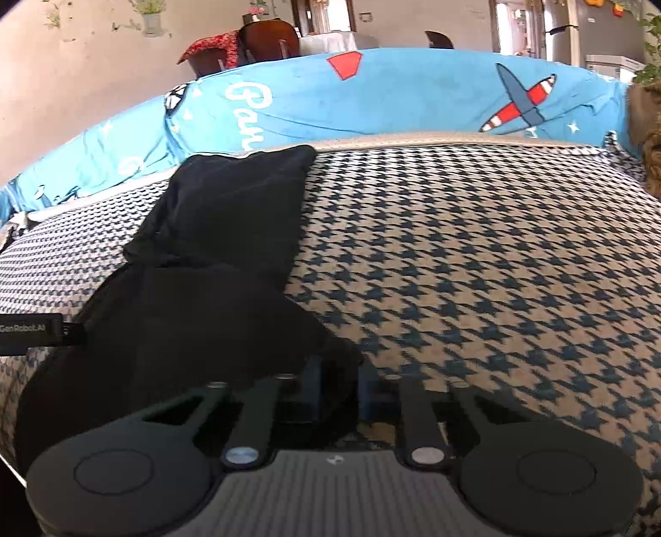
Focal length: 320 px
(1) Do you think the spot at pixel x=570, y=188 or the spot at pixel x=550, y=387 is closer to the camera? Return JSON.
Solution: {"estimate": "spot at pixel x=550, y=387"}
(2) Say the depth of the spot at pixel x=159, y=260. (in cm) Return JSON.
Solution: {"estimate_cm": 26.9}
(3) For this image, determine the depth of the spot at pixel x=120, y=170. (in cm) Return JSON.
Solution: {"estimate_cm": 56.5}
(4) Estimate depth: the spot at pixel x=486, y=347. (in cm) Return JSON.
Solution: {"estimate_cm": 16.0}
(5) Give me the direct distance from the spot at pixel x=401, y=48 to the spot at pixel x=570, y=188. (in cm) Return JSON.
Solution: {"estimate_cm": 35.9}
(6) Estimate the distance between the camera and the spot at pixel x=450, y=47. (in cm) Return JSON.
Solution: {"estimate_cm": 198.6}
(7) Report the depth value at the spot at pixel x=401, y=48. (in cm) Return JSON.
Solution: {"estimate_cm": 44.0}
